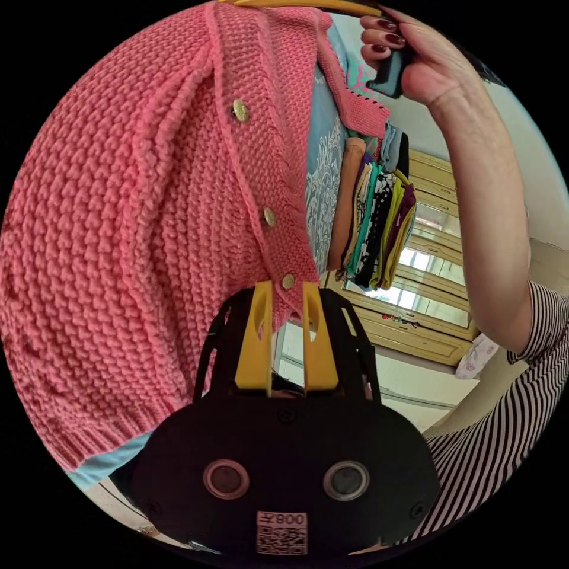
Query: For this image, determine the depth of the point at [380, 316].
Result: 1.693m
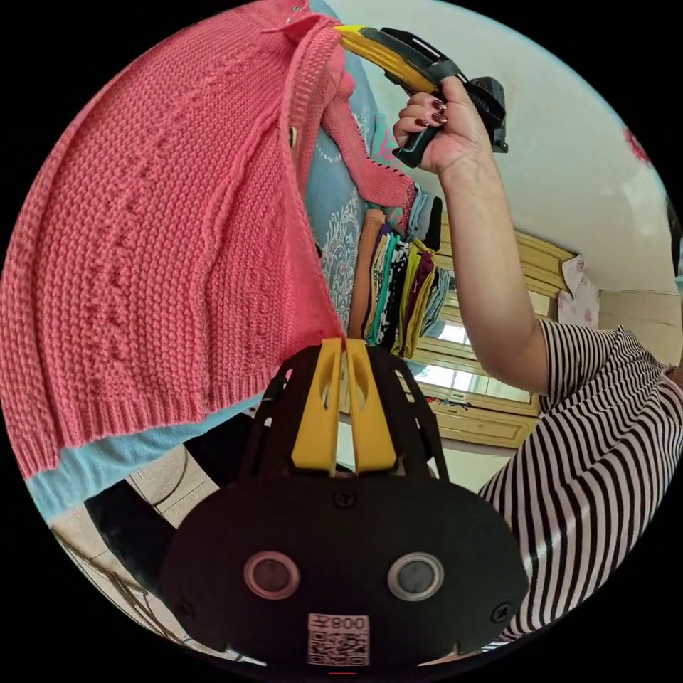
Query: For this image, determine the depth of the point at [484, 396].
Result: 1.684m
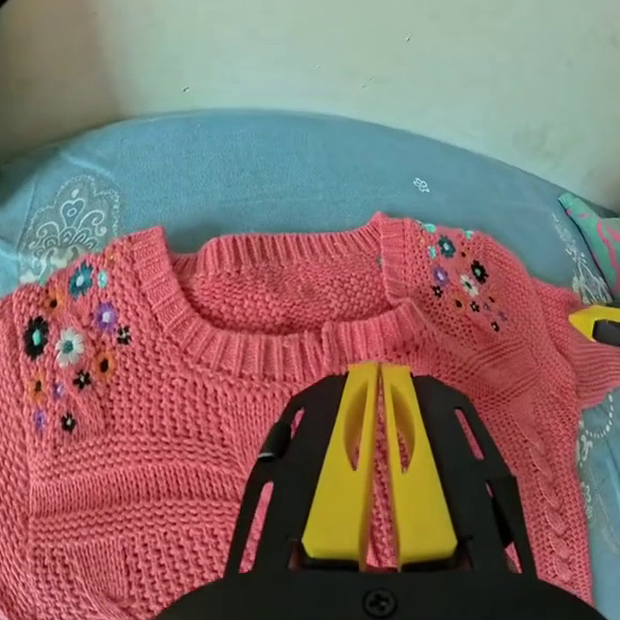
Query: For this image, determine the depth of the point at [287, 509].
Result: 0.063m
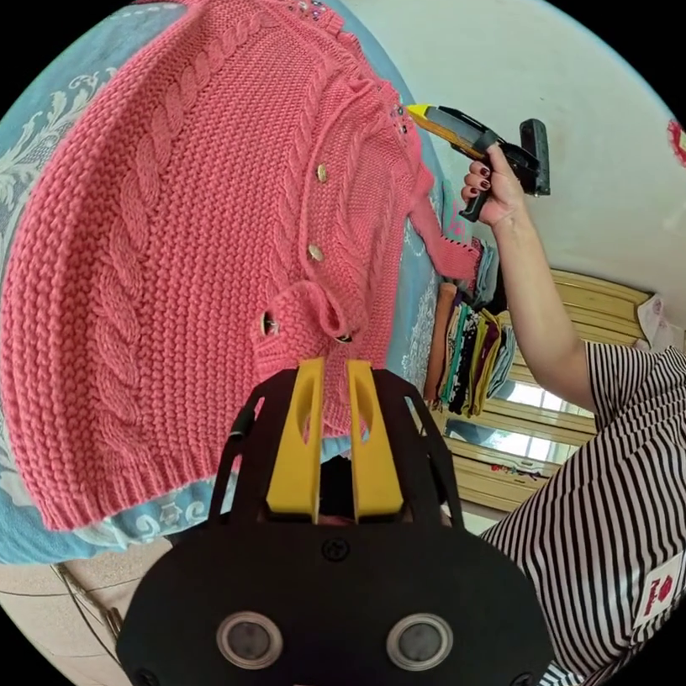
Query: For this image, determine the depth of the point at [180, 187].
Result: 0.130m
